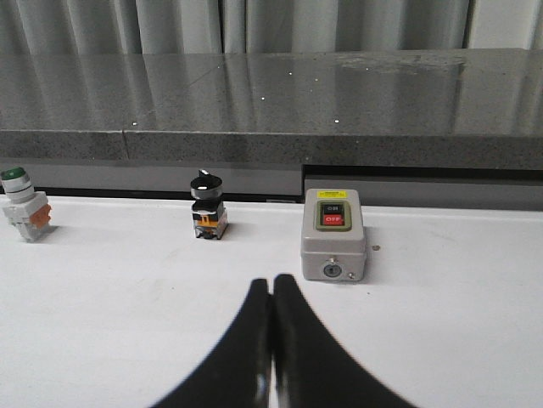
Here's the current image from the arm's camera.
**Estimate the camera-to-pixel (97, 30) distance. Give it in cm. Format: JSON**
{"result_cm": 114.1}

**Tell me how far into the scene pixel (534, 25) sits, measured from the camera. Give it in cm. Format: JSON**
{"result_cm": 93.3}

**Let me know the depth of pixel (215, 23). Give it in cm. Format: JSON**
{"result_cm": 105.3}

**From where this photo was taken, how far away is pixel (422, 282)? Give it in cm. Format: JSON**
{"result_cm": 39.2}

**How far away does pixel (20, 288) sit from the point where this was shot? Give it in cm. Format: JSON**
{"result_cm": 40.4}

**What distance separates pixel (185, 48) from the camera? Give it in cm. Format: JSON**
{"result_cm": 110.3}

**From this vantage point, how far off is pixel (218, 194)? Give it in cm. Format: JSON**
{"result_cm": 45.5}

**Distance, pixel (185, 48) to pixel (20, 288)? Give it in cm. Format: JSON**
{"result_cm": 84.3}

